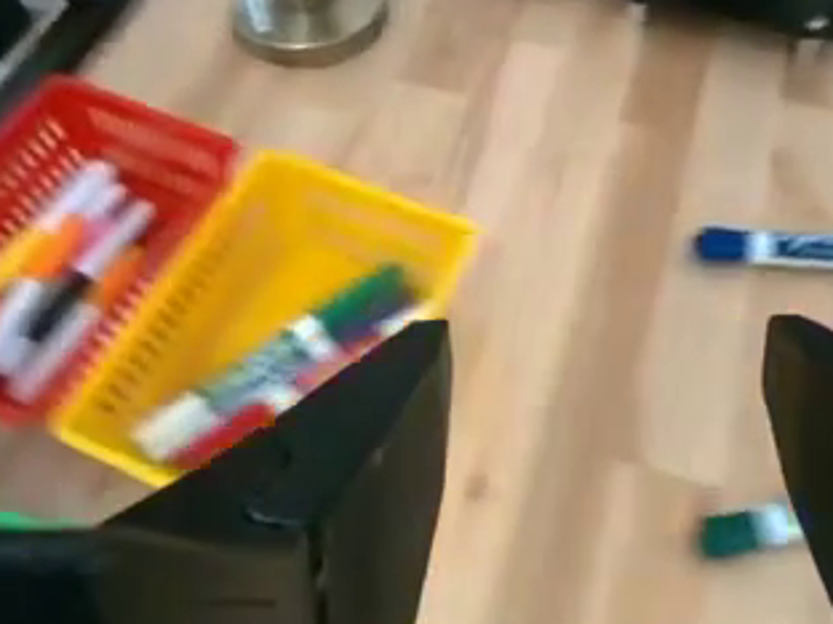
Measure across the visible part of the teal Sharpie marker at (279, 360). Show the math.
Real size ≈ 13.3 cm
Endpoints: (143, 449), (405, 280)
Size in pixels = √((405 − 143)² + (449 − 280)²) = 312 px
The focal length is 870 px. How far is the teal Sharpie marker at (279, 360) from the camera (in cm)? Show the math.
Depth = focal length × real size / size in pixels = 870 × 13.3 / 312 = 37.1 cm
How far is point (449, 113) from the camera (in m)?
0.496
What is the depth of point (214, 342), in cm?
40.3
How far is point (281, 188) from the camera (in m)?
0.409
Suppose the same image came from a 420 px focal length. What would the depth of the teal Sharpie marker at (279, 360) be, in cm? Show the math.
Depth = focal length × real size / size in pixels = 420 × 13.3 / 312 = 17.9 cm
